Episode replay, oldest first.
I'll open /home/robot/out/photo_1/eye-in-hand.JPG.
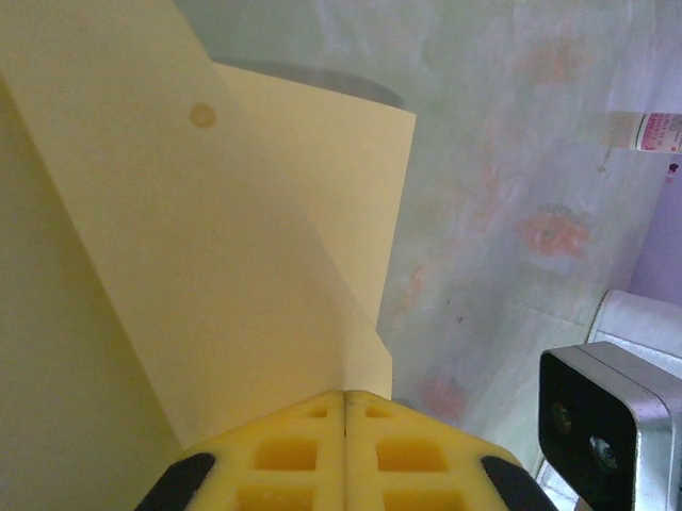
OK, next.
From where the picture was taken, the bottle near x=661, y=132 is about 30.7 centimeters away.
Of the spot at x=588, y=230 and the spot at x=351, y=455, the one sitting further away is the spot at x=588, y=230.
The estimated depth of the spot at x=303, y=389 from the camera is 8.8 centimeters.
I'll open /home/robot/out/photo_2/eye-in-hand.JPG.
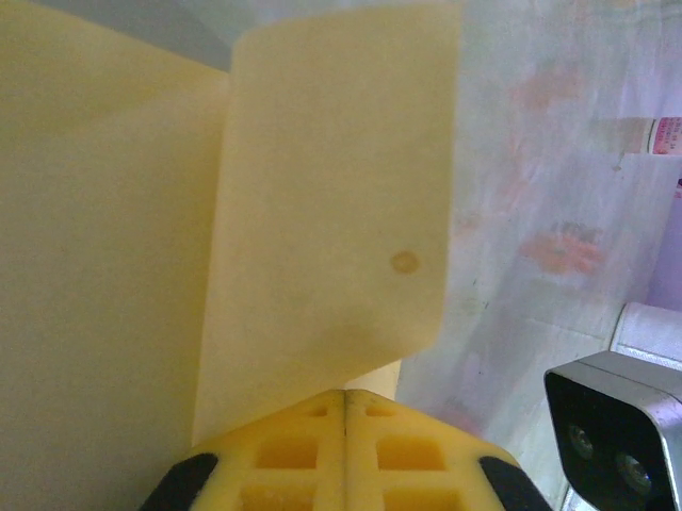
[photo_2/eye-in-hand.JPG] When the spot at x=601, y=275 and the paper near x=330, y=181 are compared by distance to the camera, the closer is the paper near x=330, y=181.
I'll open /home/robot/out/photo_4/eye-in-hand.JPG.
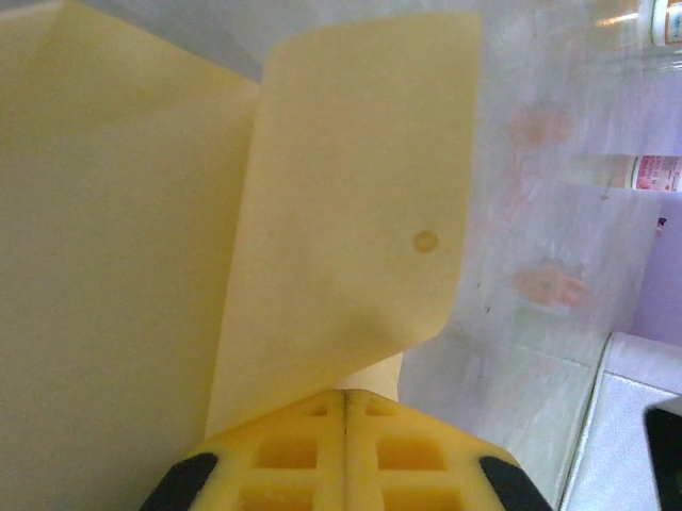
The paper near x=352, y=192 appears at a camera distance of 8.2 centimeters.
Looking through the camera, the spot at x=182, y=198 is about 6.0 centimeters away.
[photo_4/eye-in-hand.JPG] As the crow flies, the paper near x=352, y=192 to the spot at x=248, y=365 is 3.8 centimeters.
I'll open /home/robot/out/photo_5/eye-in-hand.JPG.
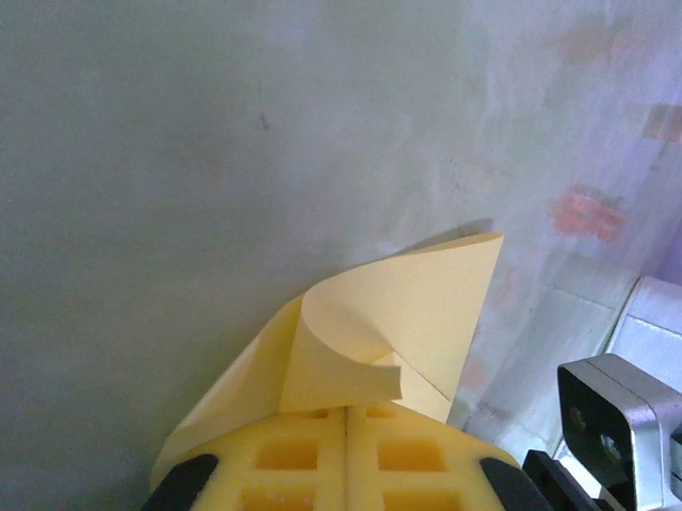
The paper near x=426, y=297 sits 10.2 centimeters from the camera.
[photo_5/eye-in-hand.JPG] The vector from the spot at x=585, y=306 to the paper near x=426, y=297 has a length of 21.7 centimeters.
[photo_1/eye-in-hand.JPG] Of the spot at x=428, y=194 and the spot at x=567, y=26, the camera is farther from the spot at x=567, y=26.
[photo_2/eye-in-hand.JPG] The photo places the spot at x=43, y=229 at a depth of 4.8 centimeters.
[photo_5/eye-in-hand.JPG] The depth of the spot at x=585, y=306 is 26.9 centimeters.
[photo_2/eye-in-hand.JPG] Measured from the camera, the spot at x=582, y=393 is 11.6 centimeters away.
